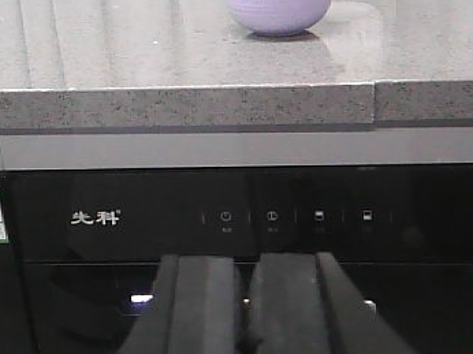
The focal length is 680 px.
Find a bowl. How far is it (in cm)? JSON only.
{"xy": [278, 3], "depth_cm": 72.9}
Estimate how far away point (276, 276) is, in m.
0.108
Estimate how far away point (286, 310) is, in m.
0.098
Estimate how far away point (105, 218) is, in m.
0.706
